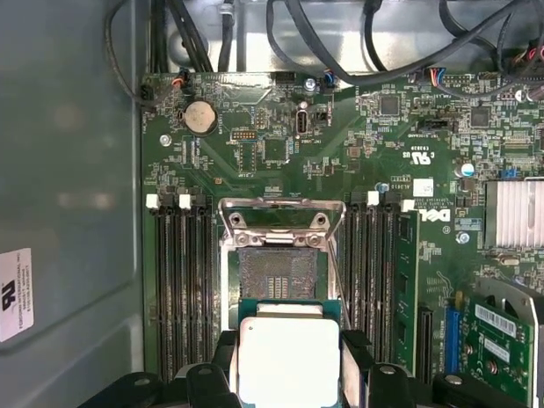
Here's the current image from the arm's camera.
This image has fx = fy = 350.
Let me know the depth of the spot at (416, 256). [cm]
19.7 centimeters
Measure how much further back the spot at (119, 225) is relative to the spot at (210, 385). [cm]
10.7 centimeters
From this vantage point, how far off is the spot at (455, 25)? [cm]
21.3 centimeters
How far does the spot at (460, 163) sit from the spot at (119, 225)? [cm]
21.9 centimeters
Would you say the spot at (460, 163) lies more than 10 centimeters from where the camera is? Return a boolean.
true
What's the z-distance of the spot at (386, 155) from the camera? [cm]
22.8 centimeters
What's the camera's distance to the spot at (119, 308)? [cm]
20.4 centimeters
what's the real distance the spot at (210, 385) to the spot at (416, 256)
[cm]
14.1 centimeters
